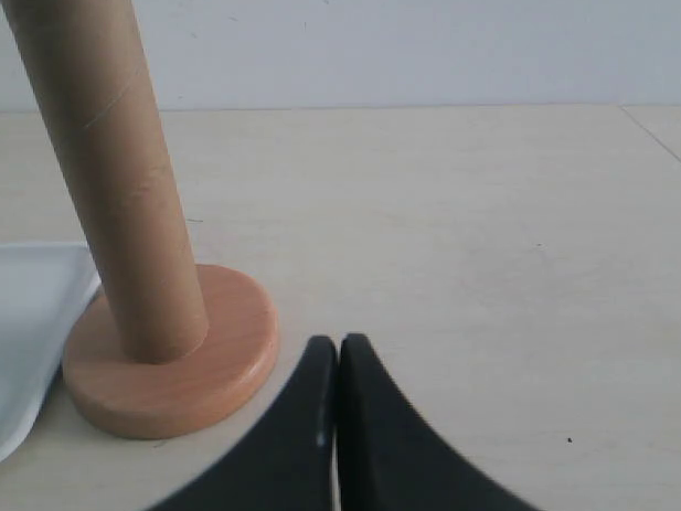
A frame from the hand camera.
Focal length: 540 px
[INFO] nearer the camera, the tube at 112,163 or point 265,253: the tube at 112,163
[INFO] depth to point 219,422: 30.0 cm
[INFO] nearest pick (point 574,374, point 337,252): point 574,374
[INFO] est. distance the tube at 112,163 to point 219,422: 14.8 cm
